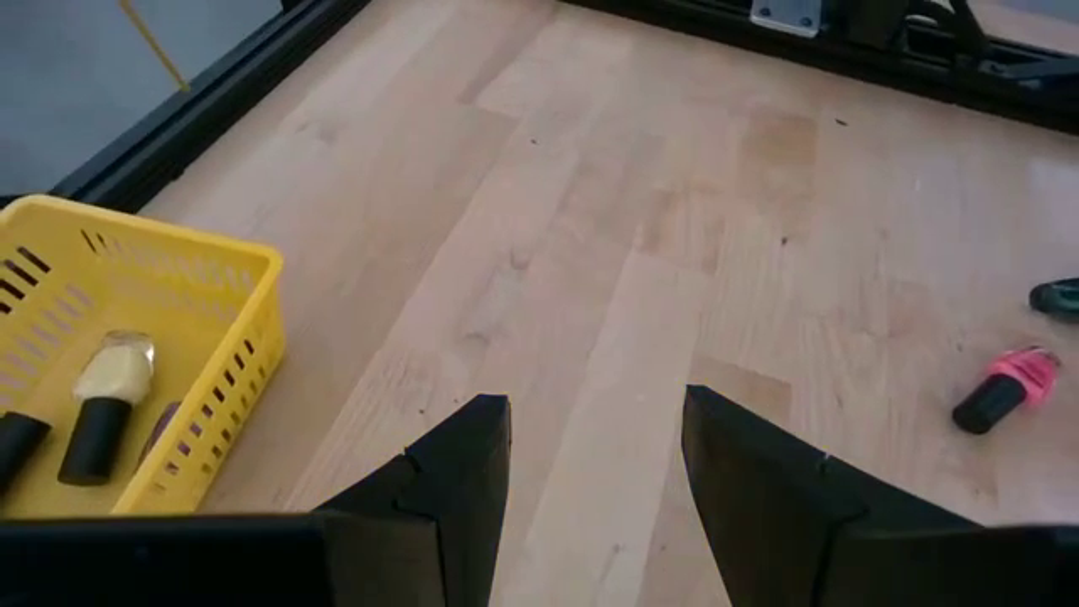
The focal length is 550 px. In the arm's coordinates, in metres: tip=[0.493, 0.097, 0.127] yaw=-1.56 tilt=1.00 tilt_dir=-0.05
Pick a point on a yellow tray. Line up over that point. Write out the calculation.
Yellow tray: at (107, 270)
Spot straight below the gripper: (544, 556)
Error right in the picture ≈ -0.193 m
Error up in the picture ≈ 0.104 m
Picture right, in the arm's axes = (cos(yaw), sin(yaw)) = (cos(-1.56), sin(-1.56)) = (0.011, -1.000)
Picture up, in the arm's axes = (-sin(yaw), cos(yaw)) = (1.000, 0.011)
Move = error right × picture right + error up × picture up = -0.193 × (0.011, -1.000) + 0.104 × (1.000, 0.011) = (0.102, 0.194) m
Target = tip + move = (0.493, 0.097) + (0.102, 0.194) = (0.595, 0.291) m
Length of the move = √(0.102² + 0.194²) = 0.219 m
Lined up before the move (within 0.02 m)? 0.219 ≥ 0.02, so no
